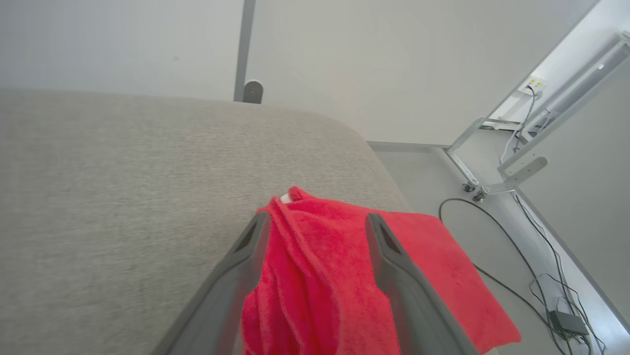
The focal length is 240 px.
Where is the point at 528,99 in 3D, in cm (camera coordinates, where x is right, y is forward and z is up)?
(121.3, 134.4, 44.1)

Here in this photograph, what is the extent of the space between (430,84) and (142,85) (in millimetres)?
667

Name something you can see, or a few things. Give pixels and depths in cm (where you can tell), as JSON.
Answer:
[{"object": "garment", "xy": [325, 276]}, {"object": "grey post", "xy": [244, 50], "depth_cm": 42.8}, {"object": "black cable", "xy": [492, 276]}]

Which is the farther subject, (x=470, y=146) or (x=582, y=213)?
(x=470, y=146)

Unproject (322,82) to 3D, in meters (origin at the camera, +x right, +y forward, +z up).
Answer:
(0.017, 0.539, 0.209)

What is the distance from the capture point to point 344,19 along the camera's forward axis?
0.446 metres

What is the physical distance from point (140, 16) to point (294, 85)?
279mm

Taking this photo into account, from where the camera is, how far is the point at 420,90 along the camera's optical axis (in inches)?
26.20

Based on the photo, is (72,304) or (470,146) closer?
(72,304)

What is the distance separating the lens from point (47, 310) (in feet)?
0.424

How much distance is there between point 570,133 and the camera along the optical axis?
31.41 inches

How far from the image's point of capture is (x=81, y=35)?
32.9 cm

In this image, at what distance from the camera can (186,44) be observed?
38.9 cm

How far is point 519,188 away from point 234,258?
4.044 ft

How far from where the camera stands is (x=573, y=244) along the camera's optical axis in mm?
825

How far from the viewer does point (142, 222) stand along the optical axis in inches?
7.09

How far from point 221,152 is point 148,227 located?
10.4cm

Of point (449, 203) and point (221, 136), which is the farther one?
point (449, 203)
